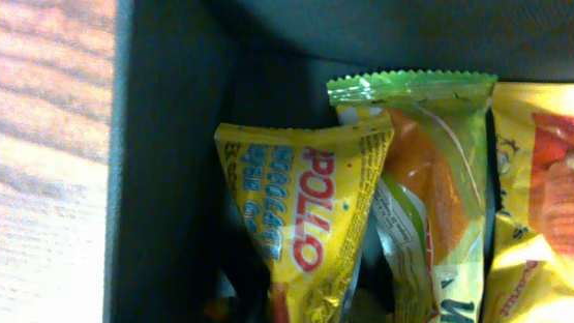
(1) If a push sent the nut packet located at (428, 205) sliding toward the yellow packet located at (301, 172), which direction would it head from the camera's viewpoint, left or right?
A) right
B) left
Solution: B) left
(2) The arm must reach the yellow packet located at (301, 172), starting from the nut packet located at (428, 205); which direction across the image is that, left or right?
A) left
B) right
Solution: A) left
